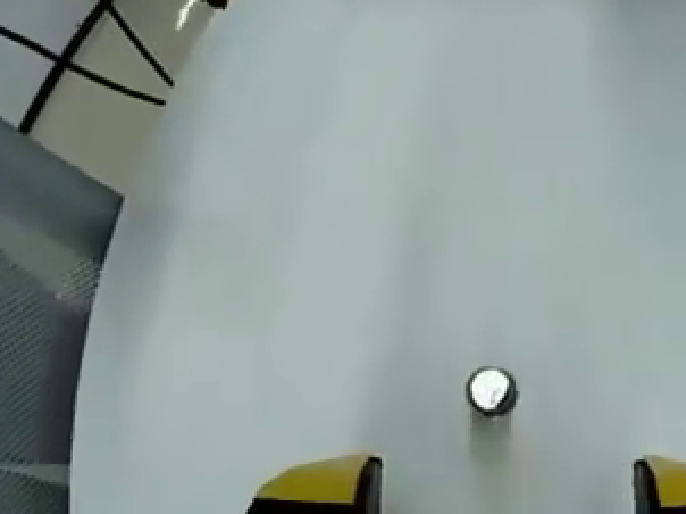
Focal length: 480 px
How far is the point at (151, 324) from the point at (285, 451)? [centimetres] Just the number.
9.8
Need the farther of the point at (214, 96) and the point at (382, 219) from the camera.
point at (214, 96)
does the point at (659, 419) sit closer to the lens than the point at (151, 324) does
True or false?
True
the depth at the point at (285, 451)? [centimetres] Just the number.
19.2
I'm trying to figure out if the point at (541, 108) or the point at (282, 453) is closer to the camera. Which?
point at (282, 453)
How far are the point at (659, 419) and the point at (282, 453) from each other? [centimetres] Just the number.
15.7
